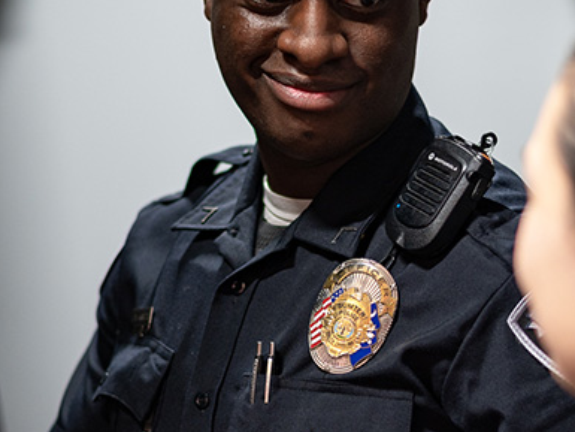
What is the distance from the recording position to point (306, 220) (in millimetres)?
1358

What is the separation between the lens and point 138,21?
8.29ft

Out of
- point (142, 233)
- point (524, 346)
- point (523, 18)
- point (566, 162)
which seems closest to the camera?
point (566, 162)

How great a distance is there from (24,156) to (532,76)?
1.09 m

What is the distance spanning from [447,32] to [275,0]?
649 millimetres

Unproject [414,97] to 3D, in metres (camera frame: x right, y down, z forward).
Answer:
(0.13, -0.12, 1.39)

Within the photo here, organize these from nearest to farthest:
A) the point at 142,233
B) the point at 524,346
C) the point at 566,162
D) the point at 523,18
the point at 566,162 < the point at 524,346 < the point at 142,233 < the point at 523,18

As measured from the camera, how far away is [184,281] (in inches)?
56.3

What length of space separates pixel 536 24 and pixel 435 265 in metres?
1.18

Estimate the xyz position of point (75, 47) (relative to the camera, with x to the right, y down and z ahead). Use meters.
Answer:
(-0.40, -0.32, 2.66)

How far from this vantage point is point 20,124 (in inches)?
109

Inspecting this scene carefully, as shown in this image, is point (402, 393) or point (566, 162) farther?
point (402, 393)

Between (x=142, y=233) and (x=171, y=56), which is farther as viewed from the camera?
(x=171, y=56)

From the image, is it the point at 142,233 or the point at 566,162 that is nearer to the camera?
the point at 566,162

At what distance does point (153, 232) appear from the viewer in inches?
60.1

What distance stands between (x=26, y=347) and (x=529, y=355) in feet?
5.60

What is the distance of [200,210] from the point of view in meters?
1.50

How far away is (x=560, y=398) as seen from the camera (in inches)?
47.0

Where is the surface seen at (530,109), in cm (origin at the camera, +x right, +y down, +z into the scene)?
(35, -15, 198)

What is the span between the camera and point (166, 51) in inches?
96.1

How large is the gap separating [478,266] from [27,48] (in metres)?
1.68

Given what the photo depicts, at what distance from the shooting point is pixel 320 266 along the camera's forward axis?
4.42ft

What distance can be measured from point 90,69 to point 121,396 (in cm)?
134
